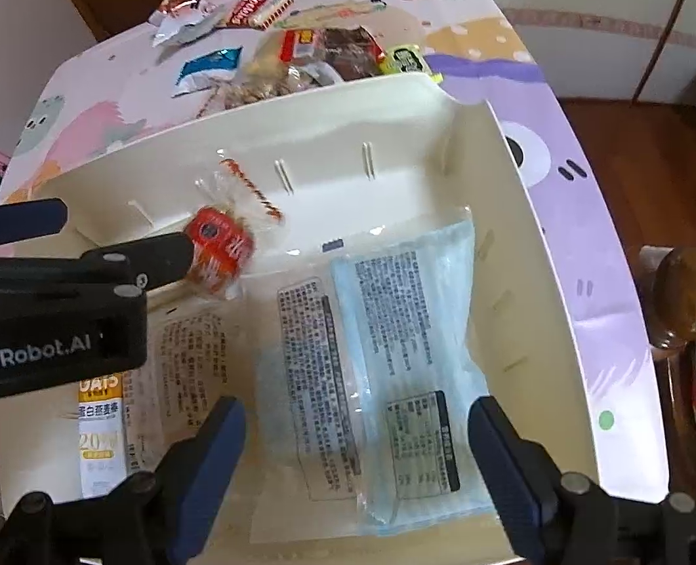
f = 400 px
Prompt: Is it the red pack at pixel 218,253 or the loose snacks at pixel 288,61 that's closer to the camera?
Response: The red pack

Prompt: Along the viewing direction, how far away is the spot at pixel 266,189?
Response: 27.9cm

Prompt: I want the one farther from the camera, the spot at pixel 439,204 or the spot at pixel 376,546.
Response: The spot at pixel 439,204

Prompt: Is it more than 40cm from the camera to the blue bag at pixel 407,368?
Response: No

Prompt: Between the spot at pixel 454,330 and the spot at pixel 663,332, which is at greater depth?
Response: The spot at pixel 663,332

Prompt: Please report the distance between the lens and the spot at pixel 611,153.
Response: 103.9cm

